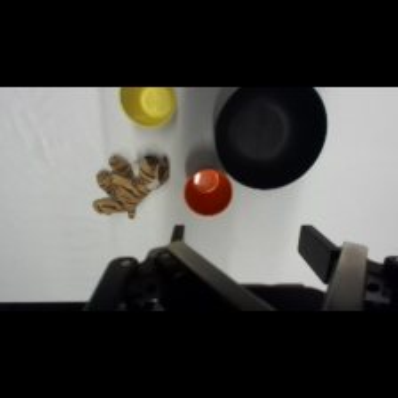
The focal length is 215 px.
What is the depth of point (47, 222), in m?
0.442
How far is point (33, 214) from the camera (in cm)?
43.4
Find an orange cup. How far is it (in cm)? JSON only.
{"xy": [208, 192], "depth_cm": 42.4}
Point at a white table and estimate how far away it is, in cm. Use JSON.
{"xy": [54, 152], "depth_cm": 39.3}
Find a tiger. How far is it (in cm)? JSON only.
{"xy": [130, 183], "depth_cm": 35.5}
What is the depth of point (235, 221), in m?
0.455
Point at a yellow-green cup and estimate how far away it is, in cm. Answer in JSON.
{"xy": [148, 104], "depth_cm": 36.9}
